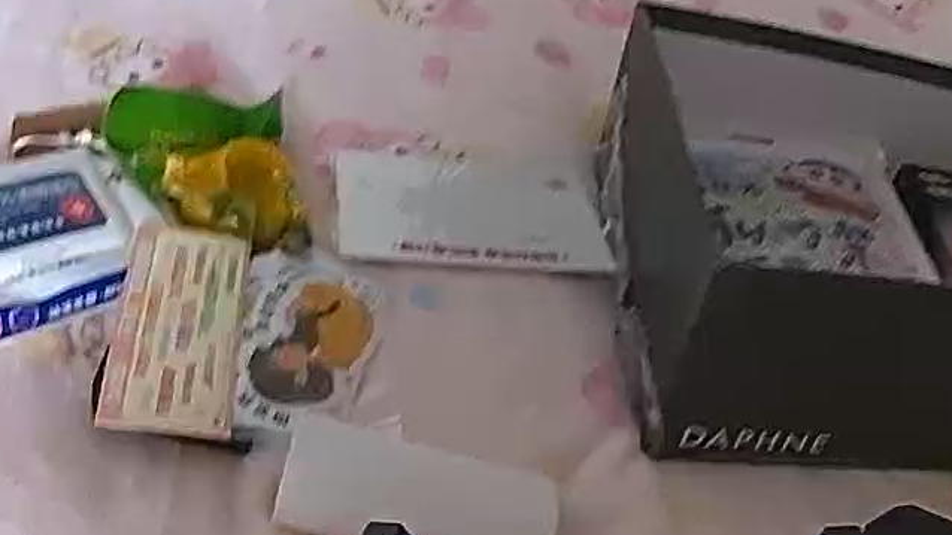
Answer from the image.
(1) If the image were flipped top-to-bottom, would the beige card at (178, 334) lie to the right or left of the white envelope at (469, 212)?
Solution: left
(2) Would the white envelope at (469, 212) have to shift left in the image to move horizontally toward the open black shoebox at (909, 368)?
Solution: no
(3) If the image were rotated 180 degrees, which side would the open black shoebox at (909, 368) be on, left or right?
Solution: left
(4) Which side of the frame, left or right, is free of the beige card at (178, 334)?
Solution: right
